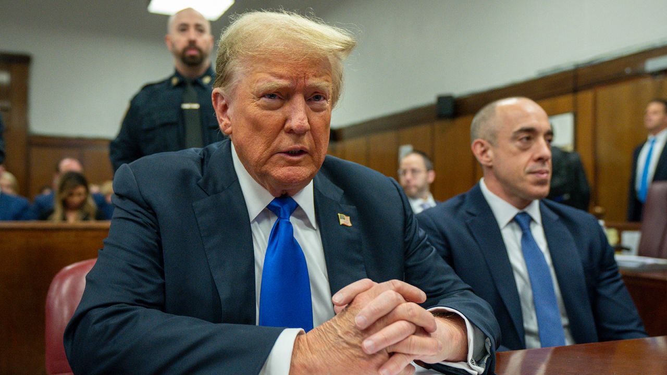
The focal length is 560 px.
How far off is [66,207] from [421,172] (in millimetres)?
3428

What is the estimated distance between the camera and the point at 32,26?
11211 mm

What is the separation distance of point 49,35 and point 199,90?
10213 mm

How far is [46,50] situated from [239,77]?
11848mm

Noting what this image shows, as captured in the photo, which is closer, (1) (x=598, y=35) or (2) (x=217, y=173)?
(2) (x=217, y=173)

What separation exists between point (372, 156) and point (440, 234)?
29.6 feet

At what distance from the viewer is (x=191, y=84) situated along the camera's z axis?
2.96 meters

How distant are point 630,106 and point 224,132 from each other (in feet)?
19.5

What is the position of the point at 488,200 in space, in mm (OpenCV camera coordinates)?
(617, 53, 2225)

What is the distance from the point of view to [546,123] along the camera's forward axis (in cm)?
229

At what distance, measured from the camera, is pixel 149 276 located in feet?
3.98

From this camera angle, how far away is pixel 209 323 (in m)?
1.09

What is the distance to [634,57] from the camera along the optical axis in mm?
6039

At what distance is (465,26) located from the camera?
8.27 m

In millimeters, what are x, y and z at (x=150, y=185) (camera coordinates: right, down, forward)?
(-429, -4, 1304)

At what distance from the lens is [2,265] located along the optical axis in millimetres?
3561

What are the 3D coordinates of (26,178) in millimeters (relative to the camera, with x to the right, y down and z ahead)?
(-6313, -188, 11469)

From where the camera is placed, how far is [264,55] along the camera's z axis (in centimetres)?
128

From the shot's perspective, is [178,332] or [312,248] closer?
[178,332]

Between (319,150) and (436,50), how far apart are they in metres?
7.97

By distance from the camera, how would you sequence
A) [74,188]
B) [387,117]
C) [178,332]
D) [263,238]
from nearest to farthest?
1. [178,332]
2. [263,238]
3. [74,188]
4. [387,117]

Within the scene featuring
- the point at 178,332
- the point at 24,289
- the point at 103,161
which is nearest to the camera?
the point at 178,332

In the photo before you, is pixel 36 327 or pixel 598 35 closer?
pixel 36 327
